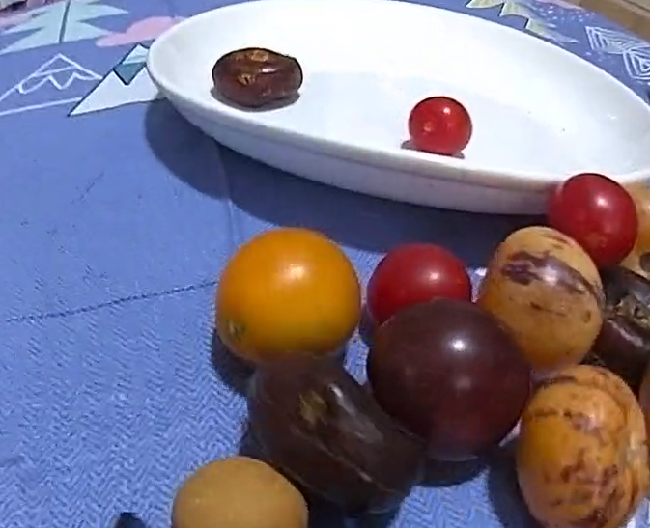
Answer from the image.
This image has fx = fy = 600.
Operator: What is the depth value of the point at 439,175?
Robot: about 0.184 metres
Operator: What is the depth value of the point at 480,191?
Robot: about 0.190 metres
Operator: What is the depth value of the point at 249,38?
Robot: about 0.332 metres
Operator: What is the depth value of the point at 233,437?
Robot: about 0.143 metres
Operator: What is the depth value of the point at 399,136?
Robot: about 0.270 metres
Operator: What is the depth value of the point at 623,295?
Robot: about 0.174 metres
